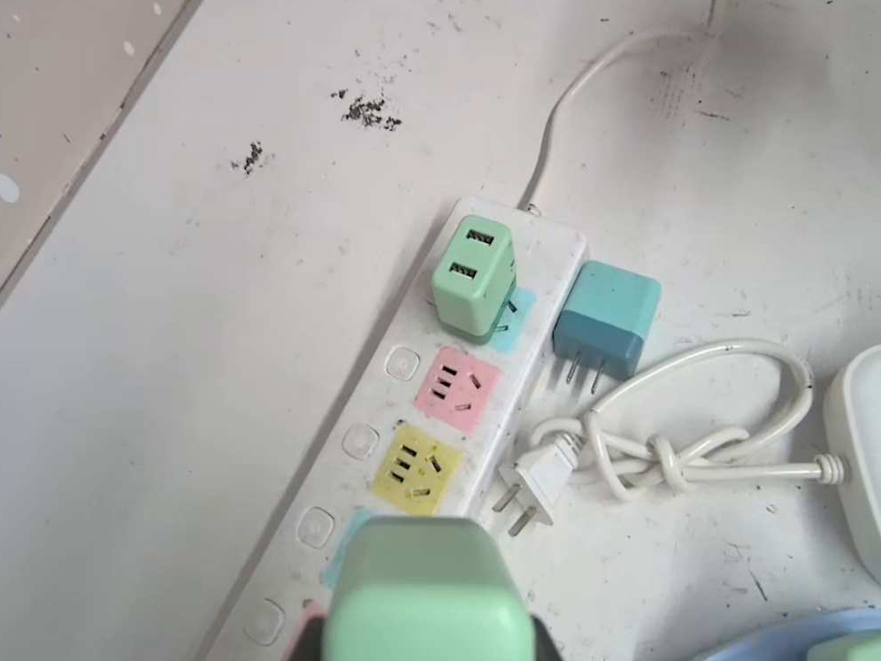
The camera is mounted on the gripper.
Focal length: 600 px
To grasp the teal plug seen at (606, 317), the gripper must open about 0.040 meters.
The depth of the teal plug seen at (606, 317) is 0.294 meters.
